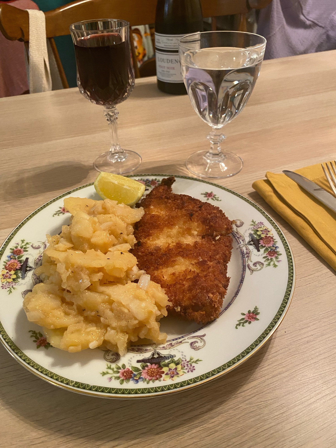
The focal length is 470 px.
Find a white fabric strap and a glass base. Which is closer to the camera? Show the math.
White fabric strap: pixel (38, 54), depth ~ 71.1 cm
Glass base: pixel (214, 164), depth ~ 53.3 cm
Compare the depths: 53.3 < 71.1
Closer: glass base
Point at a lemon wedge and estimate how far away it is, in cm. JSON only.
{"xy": [118, 188], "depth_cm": 44.7}
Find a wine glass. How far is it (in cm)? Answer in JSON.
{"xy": [106, 81], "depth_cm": 49.7}
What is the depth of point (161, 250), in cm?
40.6
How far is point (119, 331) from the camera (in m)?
0.337
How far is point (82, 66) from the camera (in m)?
0.493
